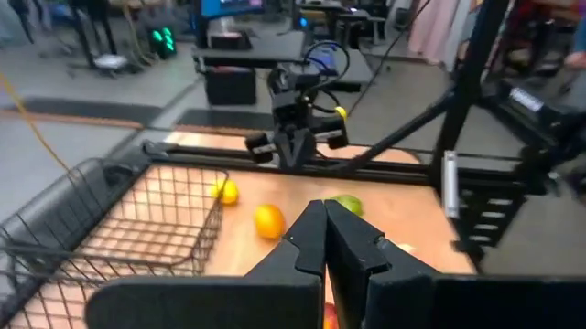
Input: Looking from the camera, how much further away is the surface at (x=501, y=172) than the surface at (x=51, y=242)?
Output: 30.9 centimeters.
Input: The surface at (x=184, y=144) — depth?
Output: 86.5 centimeters.
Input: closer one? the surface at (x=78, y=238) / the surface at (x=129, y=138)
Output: The surface at (x=78, y=238).
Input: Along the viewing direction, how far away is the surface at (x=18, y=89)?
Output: 319.0 centimeters.
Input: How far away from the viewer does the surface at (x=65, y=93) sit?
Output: 317.5 centimeters.
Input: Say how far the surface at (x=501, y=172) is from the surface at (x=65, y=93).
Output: 394.9 centimeters.
